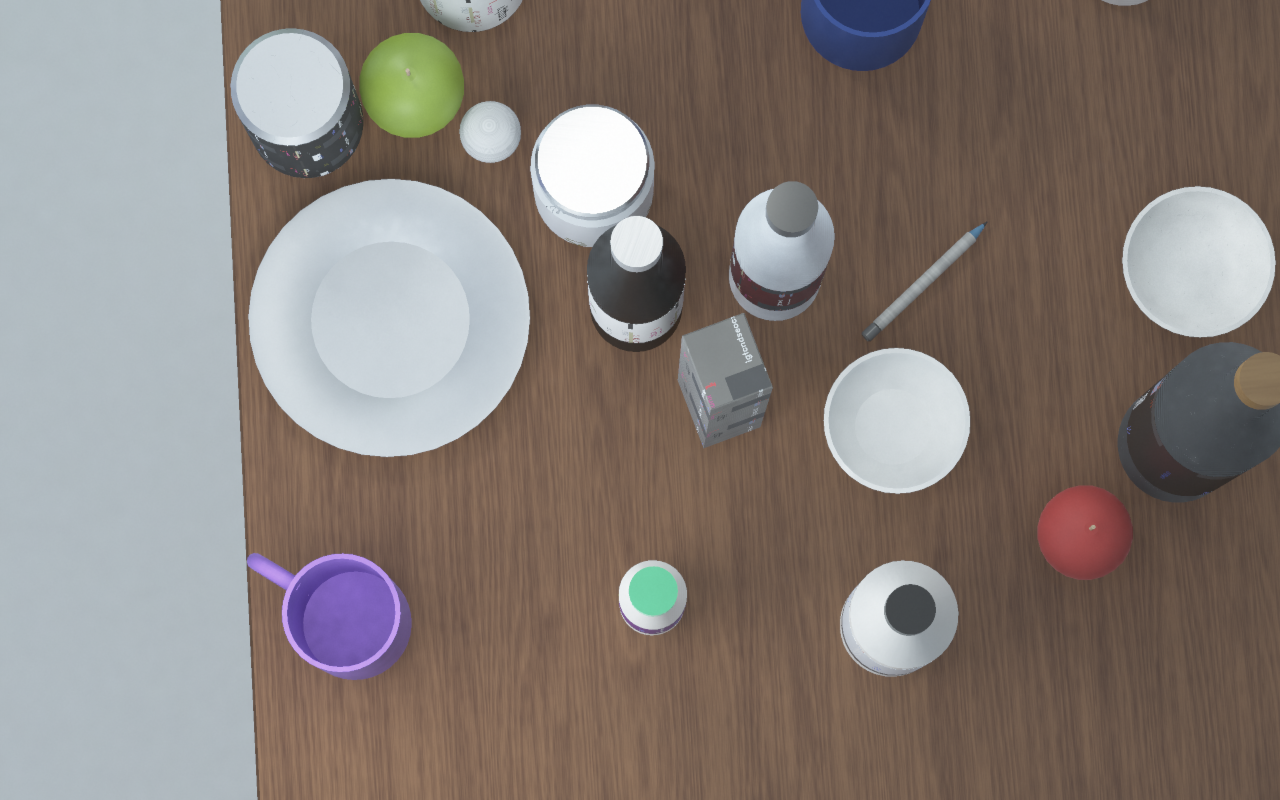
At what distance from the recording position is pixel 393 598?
198.1 cm

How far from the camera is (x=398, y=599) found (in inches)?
78.00

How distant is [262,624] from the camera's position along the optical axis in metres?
2.081

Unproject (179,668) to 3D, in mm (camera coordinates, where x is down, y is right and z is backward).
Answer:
(245, -420, -2974)

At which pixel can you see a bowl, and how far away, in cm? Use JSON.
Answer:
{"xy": [896, 420], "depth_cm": 209.6}

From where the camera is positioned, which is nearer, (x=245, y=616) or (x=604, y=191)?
(x=604, y=191)

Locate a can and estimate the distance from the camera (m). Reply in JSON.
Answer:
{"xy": [297, 102], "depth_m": 2.014}

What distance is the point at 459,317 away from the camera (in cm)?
210.4

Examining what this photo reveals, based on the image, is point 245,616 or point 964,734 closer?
point 964,734

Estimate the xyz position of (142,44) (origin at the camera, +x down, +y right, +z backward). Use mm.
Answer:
(-332, -465, -3051)

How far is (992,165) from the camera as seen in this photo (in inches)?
83.54

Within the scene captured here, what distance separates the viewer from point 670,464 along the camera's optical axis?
2096 mm

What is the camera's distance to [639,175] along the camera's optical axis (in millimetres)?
2024

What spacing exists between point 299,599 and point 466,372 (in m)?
0.185

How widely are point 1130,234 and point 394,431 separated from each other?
1.600 ft

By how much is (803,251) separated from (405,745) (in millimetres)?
415

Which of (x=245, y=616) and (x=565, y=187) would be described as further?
(x=245, y=616)

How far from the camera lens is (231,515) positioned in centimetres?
299.2

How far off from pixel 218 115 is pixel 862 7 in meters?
1.058
